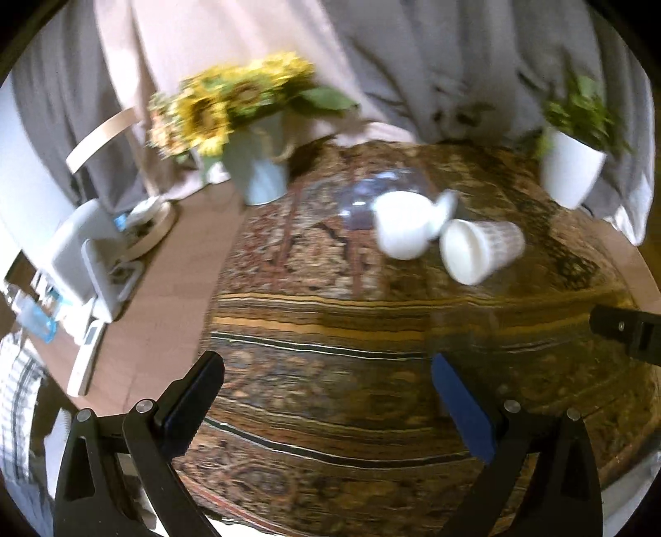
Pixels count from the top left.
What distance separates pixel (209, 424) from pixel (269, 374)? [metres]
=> 0.090
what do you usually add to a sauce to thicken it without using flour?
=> a cornstarch slurry
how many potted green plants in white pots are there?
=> just one
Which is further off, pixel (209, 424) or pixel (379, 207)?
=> pixel (379, 207)
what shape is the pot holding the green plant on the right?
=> it's round and tapered, narrower at the bottom than at the top.
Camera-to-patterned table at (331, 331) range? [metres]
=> 0.265
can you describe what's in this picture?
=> a fisheye view of a table with a patterned brown cloth, white cups, a bucket of sunflowers and a potted plant, with black gripper fingers in the foreground and curtains behind.
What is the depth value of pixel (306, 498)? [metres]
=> 0.159
